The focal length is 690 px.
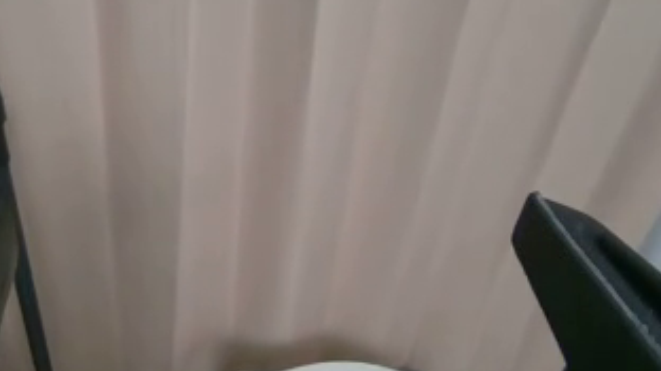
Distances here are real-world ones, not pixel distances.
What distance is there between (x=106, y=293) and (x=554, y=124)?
731 mm

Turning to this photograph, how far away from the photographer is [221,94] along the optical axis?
87.0 cm

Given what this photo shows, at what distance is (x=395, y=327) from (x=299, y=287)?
238mm

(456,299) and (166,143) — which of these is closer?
(166,143)

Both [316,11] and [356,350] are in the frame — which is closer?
[316,11]

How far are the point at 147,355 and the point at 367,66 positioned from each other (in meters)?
0.640

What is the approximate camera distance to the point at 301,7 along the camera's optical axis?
830 mm

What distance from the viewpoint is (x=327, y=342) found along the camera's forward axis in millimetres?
1231

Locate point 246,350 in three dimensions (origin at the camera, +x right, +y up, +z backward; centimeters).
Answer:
(-14.9, -29.5, -119.2)

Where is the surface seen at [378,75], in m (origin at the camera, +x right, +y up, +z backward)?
(0.057, 0.140, -0.924)

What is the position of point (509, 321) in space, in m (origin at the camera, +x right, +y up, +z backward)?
(0.336, -0.262, -1.354)

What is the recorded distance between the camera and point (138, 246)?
1.014 meters

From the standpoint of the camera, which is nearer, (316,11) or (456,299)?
(316,11)

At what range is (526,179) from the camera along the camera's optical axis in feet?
3.653

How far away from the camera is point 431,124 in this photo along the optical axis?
100.2 cm

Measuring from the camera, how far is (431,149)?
1.034 m

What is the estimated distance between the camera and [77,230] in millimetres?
983

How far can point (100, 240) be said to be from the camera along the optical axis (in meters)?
1.007

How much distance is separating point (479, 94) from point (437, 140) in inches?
3.38

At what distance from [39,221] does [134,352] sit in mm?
348

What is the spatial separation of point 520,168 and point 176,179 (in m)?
0.526
